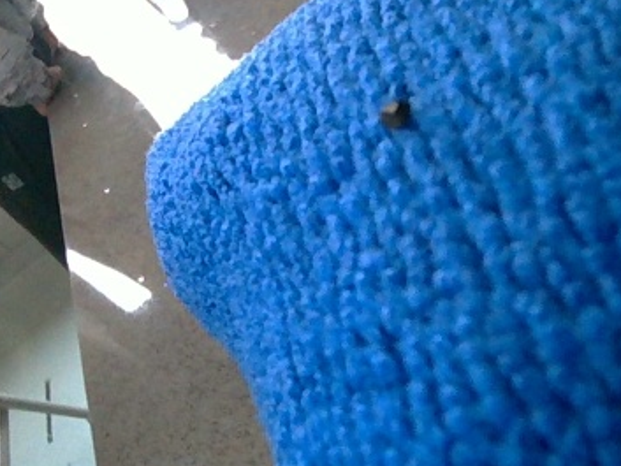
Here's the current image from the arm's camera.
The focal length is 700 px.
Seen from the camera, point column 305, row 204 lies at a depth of 2.9 inches.
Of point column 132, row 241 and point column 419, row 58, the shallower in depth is point column 419, row 58.
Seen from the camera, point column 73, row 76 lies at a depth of 49.8 inches.
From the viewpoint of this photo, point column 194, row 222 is 3.5 inches away.
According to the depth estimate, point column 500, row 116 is 2.5 inches from the camera.
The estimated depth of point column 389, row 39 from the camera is 2.9 inches.
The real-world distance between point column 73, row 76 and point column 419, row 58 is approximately 51.0 inches.
